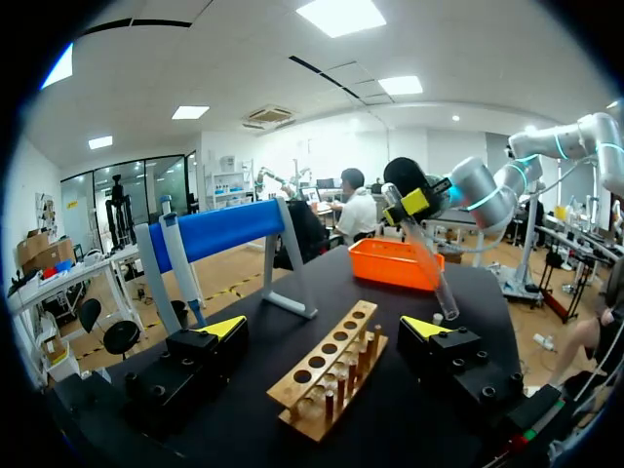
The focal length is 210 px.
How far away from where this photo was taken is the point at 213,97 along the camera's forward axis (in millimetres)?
2281

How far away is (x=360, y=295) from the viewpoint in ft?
1.78

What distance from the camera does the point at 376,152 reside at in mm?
4988

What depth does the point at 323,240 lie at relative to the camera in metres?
1.49

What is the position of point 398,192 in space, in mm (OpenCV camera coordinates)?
(97, -66, 247)

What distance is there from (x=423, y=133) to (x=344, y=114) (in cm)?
211.7

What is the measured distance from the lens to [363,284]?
1.977 feet

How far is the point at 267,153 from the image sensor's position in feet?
17.19

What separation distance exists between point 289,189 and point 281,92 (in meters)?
1.68

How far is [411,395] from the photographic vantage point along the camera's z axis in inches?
9.31

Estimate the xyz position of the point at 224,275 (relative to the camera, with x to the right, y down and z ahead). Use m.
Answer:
(-1.253, 0.400, 2.440)

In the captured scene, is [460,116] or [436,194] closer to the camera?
[436,194]

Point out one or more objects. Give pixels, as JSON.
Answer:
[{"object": "held tube", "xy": [436, 268]}, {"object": "rack", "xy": [326, 380]}]

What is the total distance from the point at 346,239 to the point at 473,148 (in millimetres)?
4414

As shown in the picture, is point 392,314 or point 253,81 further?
point 253,81

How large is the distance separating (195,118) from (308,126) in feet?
8.72

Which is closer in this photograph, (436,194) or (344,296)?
(436,194)

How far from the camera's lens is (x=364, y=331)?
362mm
